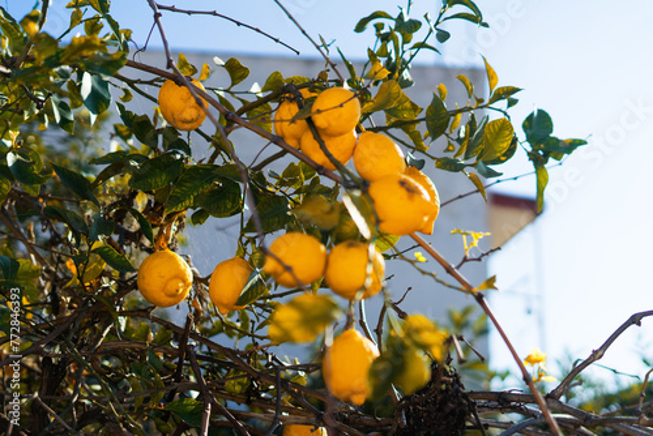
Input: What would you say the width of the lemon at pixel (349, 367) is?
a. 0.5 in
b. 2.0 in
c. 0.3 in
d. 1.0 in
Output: b
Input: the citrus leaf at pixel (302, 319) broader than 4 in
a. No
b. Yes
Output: a
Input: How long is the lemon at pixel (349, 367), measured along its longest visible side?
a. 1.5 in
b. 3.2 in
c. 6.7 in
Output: b
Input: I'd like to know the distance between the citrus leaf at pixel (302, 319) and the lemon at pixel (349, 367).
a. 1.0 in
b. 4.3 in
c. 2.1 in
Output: b
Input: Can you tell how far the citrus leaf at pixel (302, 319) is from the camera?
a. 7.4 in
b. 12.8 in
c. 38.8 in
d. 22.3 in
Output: c
